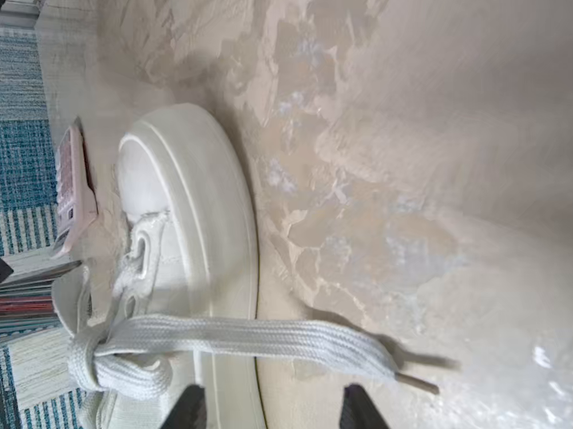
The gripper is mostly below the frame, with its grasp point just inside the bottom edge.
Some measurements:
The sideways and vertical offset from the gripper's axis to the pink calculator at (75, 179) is 0.225 m to the left and 0.103 m down.
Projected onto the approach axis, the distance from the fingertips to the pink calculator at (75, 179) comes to 0.346 m.
